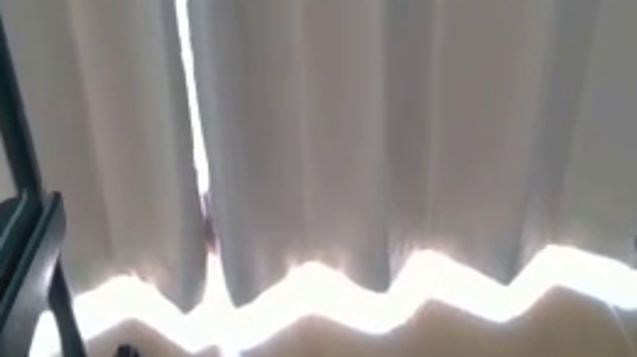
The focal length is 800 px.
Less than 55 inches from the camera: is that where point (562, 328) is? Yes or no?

yes

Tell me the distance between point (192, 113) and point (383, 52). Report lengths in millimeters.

226

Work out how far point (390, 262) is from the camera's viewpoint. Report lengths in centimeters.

105.8

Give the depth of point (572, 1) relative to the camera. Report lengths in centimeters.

87.2

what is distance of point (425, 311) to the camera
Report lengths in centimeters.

108.8

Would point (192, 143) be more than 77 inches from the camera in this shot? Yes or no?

no

